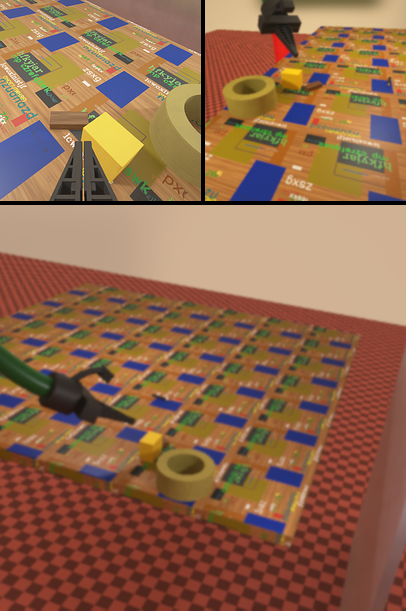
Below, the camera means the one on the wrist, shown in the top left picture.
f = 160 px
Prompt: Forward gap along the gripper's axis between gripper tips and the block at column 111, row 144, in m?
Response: About 0.032 meters.

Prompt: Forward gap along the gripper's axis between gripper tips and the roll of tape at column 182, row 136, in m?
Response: About 0.043 meters.

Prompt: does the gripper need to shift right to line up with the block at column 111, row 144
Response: Yes.

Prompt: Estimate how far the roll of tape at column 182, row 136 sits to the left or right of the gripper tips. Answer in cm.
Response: Right 9.5 centimeters.

